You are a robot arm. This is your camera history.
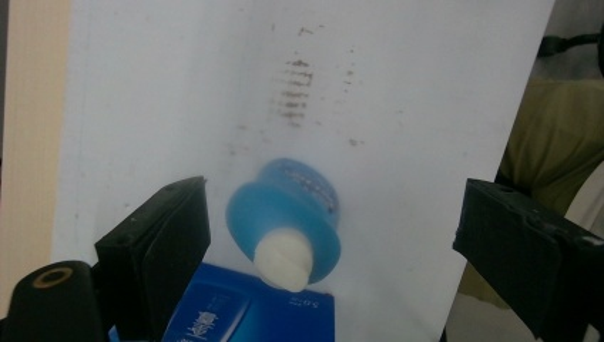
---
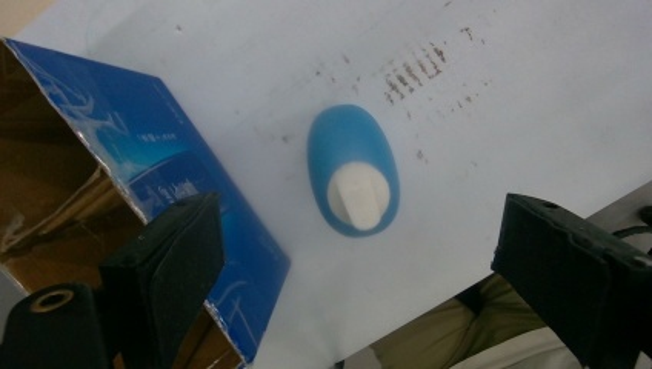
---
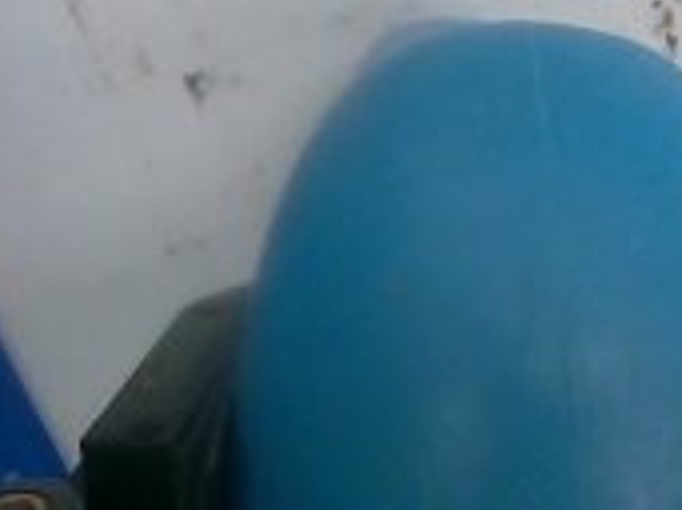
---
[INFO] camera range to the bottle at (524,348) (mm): 75
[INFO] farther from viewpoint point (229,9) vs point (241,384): point (229,9)
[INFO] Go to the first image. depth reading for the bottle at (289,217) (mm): 192
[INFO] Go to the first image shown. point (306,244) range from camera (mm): 176
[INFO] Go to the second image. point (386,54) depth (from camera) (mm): 341
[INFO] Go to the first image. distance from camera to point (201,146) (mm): 360
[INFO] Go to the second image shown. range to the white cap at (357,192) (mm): 168
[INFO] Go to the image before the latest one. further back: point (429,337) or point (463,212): point (429,337)
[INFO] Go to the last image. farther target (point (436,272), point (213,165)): point (213,165)
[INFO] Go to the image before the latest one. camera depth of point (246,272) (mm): 279
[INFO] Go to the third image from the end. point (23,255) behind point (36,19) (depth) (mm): 54
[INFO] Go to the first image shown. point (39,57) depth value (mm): 359
